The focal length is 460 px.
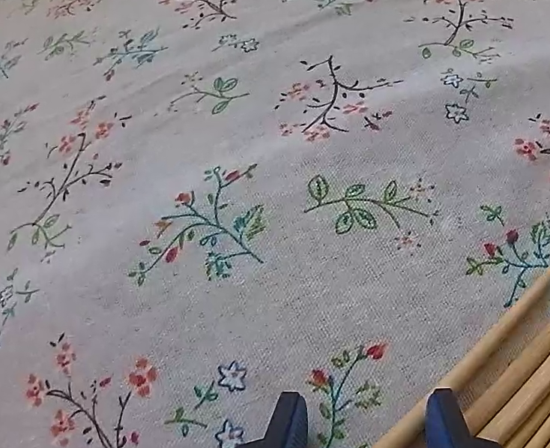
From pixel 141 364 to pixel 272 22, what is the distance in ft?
0.56

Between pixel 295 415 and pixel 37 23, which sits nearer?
pixel 295 415

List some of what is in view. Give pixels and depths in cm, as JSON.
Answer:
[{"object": "flowered tablecloth", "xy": [292, 60], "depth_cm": 20.4}]

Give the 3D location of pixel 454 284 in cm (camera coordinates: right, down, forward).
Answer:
(5.7, 1.9, 13.9)

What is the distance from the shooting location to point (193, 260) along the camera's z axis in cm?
15.7

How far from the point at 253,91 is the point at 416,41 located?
0.08 m

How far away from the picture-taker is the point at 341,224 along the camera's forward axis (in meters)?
0.15

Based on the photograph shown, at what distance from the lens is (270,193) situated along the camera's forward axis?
165 millimetres

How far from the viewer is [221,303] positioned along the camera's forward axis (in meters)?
0.15

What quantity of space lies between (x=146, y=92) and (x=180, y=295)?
10.8 centimetres

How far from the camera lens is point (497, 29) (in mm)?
199

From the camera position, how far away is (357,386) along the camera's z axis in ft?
0.42

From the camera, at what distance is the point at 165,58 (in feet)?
0.72

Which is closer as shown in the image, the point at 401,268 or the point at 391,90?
the point at 401,268

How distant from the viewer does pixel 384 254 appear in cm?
14.8

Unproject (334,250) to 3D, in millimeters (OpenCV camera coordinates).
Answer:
(20, 9, 151)

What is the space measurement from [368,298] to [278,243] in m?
0.04

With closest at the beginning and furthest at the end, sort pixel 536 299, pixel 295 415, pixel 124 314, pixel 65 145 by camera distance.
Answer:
pixel 295 415 < pixel 536 299 < pixel 124 314 < pixel 65 145
